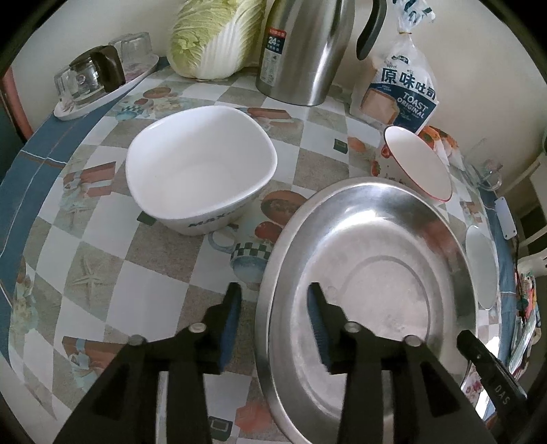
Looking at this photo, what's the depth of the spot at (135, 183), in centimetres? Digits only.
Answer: 12.0
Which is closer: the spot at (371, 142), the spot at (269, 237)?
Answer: spot at (269, 237)
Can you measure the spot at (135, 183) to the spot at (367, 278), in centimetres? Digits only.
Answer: 19.3
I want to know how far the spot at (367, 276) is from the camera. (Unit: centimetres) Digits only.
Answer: 16.0
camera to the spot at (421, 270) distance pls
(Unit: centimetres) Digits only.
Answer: 17.1
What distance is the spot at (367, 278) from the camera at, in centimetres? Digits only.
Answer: 16.0
